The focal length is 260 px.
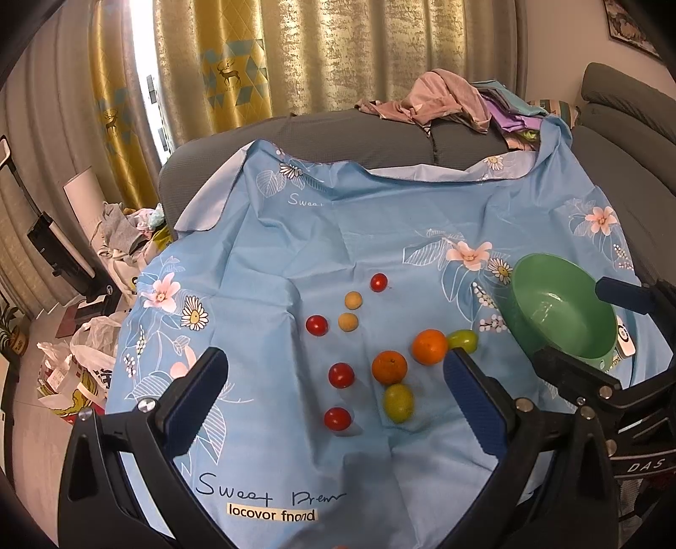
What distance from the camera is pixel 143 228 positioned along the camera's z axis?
55.2cm

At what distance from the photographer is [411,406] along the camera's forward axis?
0.251 m

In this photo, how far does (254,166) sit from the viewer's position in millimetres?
550

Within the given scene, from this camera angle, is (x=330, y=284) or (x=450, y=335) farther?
(x=330, y=284)

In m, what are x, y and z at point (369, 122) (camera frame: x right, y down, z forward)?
(0.080, -0.409, 0.601)

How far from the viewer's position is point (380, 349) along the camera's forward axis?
0.328 metres

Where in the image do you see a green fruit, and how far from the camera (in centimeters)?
[464,339], 29.3 centimeters

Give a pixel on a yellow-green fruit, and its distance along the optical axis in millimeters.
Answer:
(398, 401), 252 millimeters

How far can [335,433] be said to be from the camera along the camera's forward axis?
0.807ft

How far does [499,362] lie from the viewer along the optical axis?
27.3cm

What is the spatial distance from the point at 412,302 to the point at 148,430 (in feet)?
1.220

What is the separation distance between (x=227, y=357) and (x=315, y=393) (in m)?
0.133

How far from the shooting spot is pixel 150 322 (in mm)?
347

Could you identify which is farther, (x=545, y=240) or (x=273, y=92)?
(x=273, y=92)

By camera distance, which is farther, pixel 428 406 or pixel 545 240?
pixel 545 240

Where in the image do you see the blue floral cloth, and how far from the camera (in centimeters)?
(338,219), 55.5 centimeters

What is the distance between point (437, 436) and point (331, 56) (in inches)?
45.98

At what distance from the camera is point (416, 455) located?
199 millimetres

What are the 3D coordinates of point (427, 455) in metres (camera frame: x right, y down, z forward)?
(0.086, 0.174, 0.197)

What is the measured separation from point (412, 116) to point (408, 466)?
0.757 meters
